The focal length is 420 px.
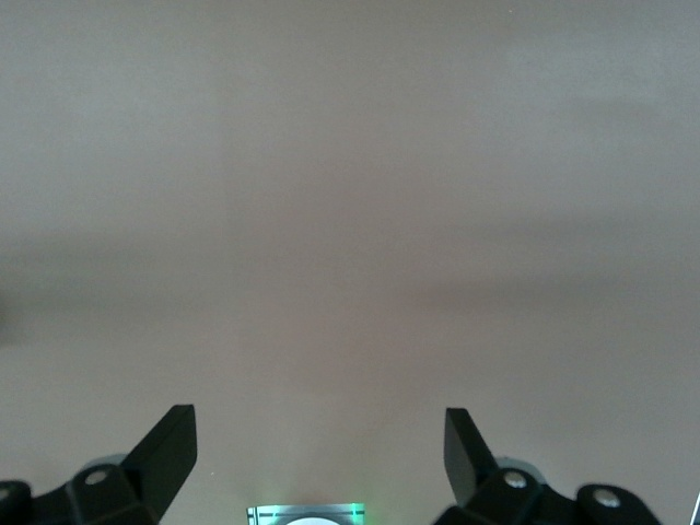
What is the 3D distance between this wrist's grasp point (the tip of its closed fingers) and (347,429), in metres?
0.541

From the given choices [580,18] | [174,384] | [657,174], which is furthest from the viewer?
[174,384]

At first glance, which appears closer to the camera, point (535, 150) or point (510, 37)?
point (510, 37)

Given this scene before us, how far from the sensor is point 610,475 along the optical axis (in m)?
0.706

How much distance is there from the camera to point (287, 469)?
68.6cm

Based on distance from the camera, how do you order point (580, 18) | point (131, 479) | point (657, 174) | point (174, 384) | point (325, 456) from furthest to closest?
point (325, 456) → point (174, 384) → point (657, 174) → point (580, 18) → point (131, 479)

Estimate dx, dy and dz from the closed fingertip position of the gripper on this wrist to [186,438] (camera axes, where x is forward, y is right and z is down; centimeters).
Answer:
(-2.1, -4.6, -0.1)

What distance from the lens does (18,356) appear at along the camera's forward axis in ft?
2.016

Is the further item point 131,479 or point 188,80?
point 188,80

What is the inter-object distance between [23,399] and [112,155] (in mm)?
406

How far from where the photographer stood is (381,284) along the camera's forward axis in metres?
0.596

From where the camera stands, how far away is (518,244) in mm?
584

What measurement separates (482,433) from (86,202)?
67.2 centimetres

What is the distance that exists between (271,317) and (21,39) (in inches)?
17.77

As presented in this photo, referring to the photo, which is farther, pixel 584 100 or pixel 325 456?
pixel 325 456

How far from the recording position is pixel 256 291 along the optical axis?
23.40 inches

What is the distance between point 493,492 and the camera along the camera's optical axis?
10.0 centimetres

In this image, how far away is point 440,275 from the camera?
0.594 meters

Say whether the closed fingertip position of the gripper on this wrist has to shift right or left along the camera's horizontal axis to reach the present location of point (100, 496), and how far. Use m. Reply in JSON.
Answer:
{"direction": "left", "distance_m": 0.049}

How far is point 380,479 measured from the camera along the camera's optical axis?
697 mm

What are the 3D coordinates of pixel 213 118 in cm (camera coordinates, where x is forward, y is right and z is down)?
(52.6, -17.3, -18.2)

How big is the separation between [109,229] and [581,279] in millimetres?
657

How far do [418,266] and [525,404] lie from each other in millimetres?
290

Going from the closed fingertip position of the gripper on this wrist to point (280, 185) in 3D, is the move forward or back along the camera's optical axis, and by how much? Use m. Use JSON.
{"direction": "forward", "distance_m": 0.388}

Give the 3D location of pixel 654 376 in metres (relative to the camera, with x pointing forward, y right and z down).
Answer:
(0.652, 0.470, 0.175)

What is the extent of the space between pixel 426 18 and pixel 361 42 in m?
0.081

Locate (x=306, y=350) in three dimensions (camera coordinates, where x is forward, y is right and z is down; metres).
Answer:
(0.623, -0.067, 0.127)
